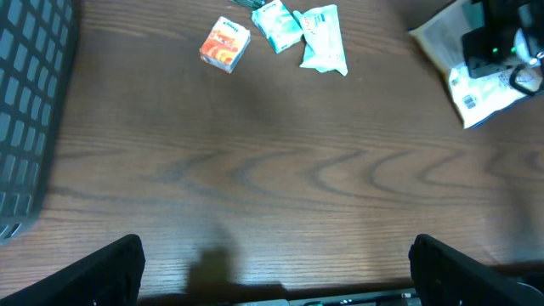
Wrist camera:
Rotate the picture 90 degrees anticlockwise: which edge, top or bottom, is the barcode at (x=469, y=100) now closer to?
top
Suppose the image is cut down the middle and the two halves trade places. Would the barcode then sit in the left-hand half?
yes
